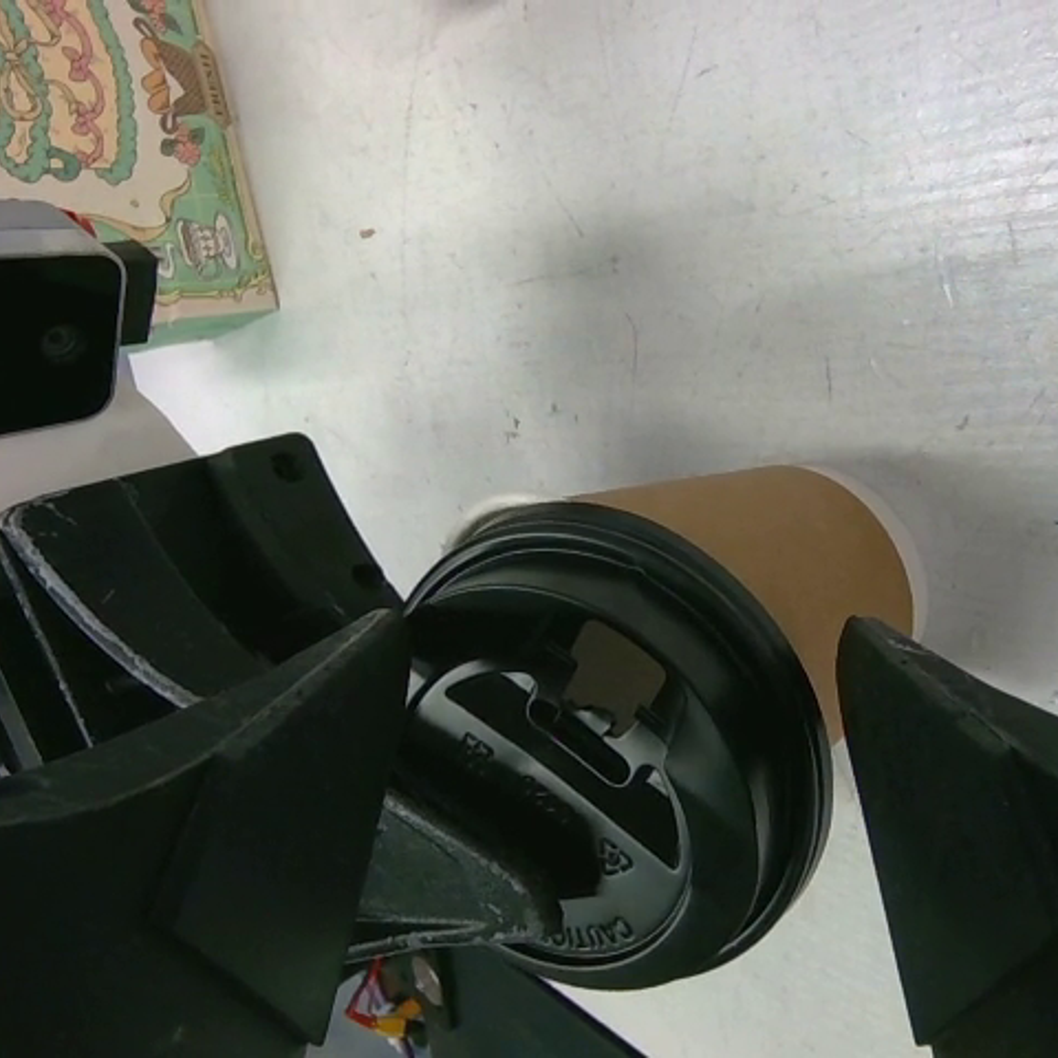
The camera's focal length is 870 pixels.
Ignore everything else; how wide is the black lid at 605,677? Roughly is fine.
6cm

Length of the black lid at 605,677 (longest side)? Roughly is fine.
Around 8cm long.

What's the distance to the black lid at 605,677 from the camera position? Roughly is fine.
That's 14cm.

